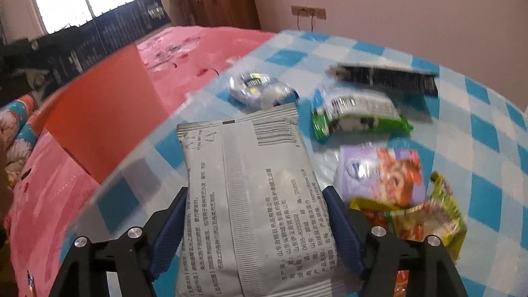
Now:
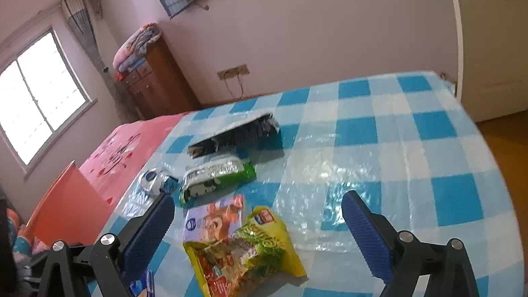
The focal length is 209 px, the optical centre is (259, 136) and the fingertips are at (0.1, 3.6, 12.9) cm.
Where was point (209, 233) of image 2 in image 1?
[387, 191]
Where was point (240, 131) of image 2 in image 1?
[402, 77]
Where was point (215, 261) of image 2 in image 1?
[397, 231]
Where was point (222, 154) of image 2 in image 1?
[378, 92]
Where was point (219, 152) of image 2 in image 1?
[374, 87]
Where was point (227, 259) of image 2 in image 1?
[416, 231]
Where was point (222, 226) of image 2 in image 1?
[404, 186]
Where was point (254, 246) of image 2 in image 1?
[452, 221]
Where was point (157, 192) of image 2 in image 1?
[269, 105]
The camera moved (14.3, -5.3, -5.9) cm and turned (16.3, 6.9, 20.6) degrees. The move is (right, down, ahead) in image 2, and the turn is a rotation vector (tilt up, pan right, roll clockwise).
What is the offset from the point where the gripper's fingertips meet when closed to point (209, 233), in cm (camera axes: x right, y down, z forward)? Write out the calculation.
Match in image 1: (387, 191)
Lens distortion: too large to triangulate
Estimated depth ≈ 18.6 cm
Right of the camera ≈ -5.0 cm
Down from the camera ≈ 9.6 cm
From the fingertips = (right, down, depth) - fingertips = (-5.0, 9.6, 18.6) - (0.1, 3.6, 12.9) = (-5.1, 6.0, 5.7) cm
Between the fingers? no
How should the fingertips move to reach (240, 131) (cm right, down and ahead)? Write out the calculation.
Match in image 1: (402, 77)
Lens distortion: too large to triangulate
Estimated depth ≈ 28.3 cm
Right of the camera = (x - centre x) * depth / focal length = (240 - 259) * 28.3 / 209 = -2.6 cm
Down from the camera = (y - centre y) * depth / focal length = (131 - 136) * 28.3 / 209 = -0.7 cm
From the fingertips = (right, down, depth) - fingertips = (-2.6, -0.7, 28.3) - (0.1, 3.6, 12.9) = (-2.7, -4.3, 15.4) cm
Between the fingers? no
